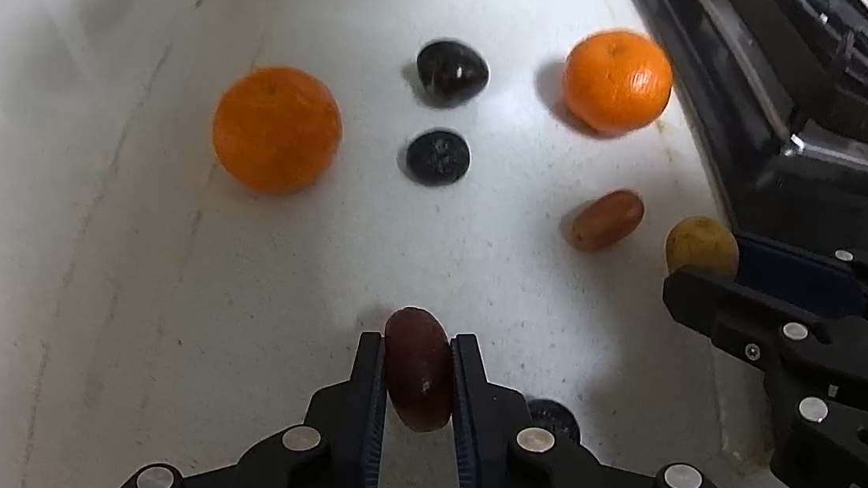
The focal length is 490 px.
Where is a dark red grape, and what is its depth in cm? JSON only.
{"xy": [419, 371], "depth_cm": 11.0}
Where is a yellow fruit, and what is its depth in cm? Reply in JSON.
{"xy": [700, 245], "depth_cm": 13.3}
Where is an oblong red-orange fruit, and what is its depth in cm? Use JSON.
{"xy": [604, 219], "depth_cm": 15.8}
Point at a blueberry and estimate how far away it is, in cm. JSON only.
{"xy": [439, 157], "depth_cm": 16.7}
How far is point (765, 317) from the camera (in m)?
0.102
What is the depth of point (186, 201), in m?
0.164
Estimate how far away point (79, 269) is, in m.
0.147
